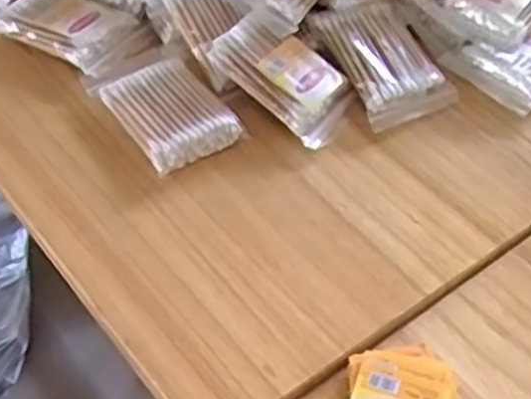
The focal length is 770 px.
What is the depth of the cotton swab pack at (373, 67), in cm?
48.4
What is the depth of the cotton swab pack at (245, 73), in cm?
46.7
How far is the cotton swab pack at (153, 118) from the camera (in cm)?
46.7
